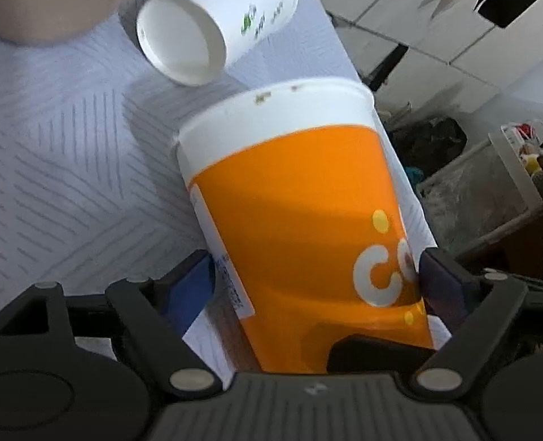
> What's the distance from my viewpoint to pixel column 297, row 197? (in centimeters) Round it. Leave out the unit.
13
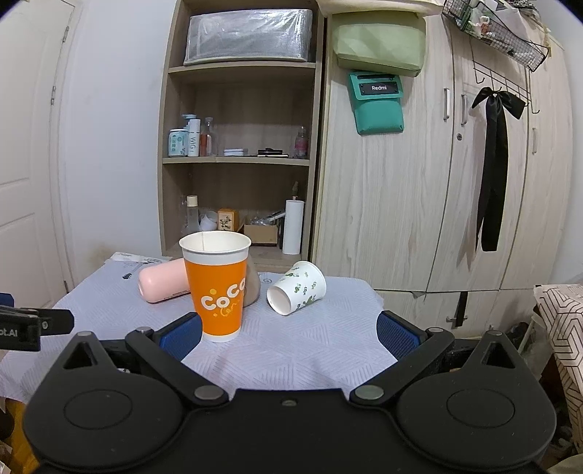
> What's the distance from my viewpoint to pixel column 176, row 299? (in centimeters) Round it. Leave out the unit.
43
